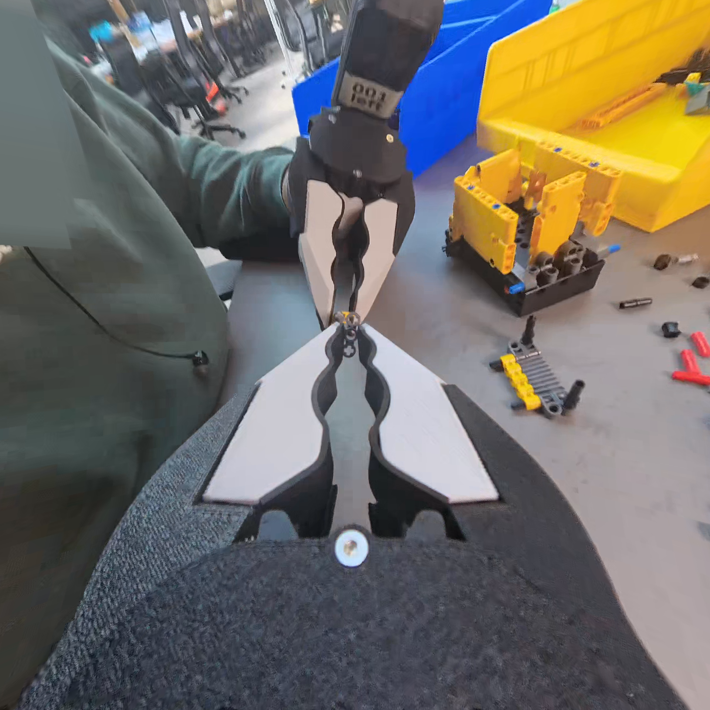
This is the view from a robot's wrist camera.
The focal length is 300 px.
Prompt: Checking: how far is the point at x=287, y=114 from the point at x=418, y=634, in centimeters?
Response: 417.3

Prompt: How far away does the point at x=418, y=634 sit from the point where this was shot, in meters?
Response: 0.042

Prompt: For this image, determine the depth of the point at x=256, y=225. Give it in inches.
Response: 13.7

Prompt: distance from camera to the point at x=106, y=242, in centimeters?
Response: 21.1

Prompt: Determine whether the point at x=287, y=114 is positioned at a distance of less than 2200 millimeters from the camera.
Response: No.

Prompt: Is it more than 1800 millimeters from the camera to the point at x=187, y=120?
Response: Yes.

